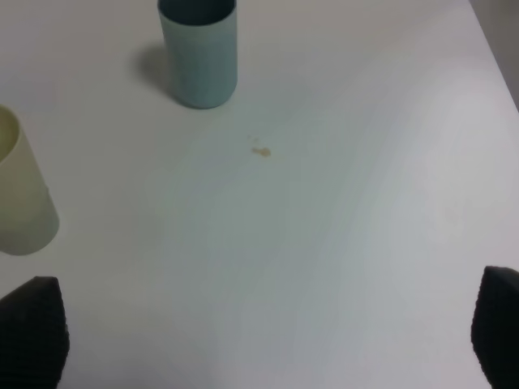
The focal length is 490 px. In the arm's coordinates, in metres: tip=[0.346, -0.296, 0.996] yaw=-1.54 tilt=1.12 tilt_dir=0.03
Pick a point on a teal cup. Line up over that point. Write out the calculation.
Teal cup: pixel (199, 50)
Going straight down, the gripper lands: below the image
Error right in the image: about -0.045 m
Error up in the image: about 0.323 m
Image right, in the arm's axes = (cos(yaw), sin(yaw)) = (cos(-1.54), sin(-1.54)) = (0.031, -1.000)
Image up, in the arm's axes = (-sin(yaw), cos(yaw)) = (1.000, 0.031)
Move = error right * image right + error up * image up = -0.045 * (0.031, -1.000) + 0.323 * (1.000, 0.031) = (0.322, 0.055) m
New position = tip + move = (0.346, -0.296) + (0.322, 0.055) = (0.668, -0.241) m
Length of the move = sqrt(0.322^2 + 0.055^2) = 0.327 m
Lined up to begin with (within 0.02 m)? 0.327 >= 0.02, so no
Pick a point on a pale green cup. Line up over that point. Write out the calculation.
Pale green cup: pixel (20, 195)
Going straight down, the gripper lands: below the image
Error right in the image: about -0.159 m
Error up in the image: about 0.172 m
Image right, in the arm's axes = (cos(yaw), sin(yaw)) = (cos(-1.54), sin(-1.54)) = (0.031, -1.000)
Image up, in the arm's axes = (-sin(yaw), cos(yaw)) = (1.000, 0.031)
Move = error right * image right + error up * image up = -0.159 * (0.031, -1.000) + 0.172 * (1.000, 0.031) = (0.167, 0.164) m
New position = tip + move = (0.346, -0.296) + (0.167, 0.164) = (0.513, -0.132) m
Length of the move = sqrt(0.167^2 + 0.164^2) = 0.234 m
Lined up to begin with (within 0.02 m)? 0.234 >= 0.02, so no
